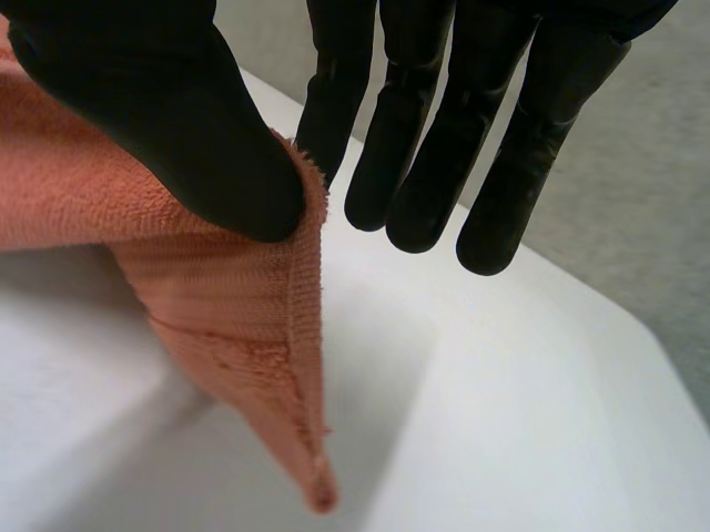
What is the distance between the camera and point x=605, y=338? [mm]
Its depth is about 465 mm.
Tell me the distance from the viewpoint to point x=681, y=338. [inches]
23.7 in from the camera.
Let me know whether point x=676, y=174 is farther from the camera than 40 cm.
Yep.
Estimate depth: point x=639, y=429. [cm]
The camera is 34.6 cm from point x=639, y=429.
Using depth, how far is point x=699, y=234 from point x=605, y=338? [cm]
Estimated: 23.0 cm.
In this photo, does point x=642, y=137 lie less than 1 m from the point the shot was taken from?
Yep.
